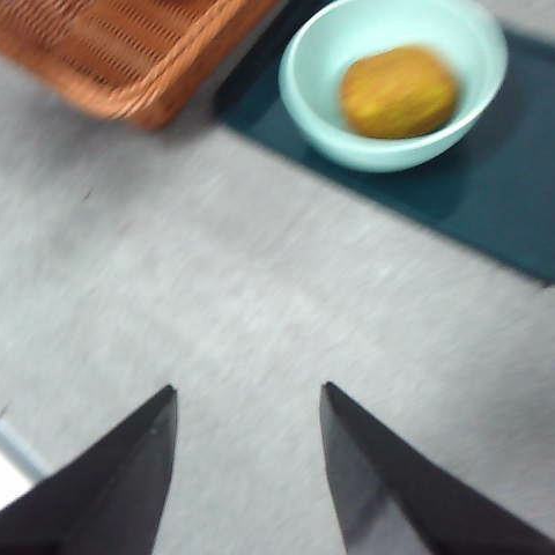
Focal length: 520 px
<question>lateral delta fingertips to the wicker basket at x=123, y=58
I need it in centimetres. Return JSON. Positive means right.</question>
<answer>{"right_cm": -9.8}</answer>
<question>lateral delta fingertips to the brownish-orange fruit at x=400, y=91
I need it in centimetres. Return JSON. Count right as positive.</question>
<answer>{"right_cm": 9.0}</answer>
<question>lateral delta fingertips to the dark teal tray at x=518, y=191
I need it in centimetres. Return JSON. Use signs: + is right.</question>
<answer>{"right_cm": 16.4}</answer>
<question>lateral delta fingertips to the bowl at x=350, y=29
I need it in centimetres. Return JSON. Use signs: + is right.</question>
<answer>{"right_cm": 6.8}</answer>
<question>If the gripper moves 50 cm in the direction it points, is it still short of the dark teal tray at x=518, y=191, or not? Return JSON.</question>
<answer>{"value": false}</answer>
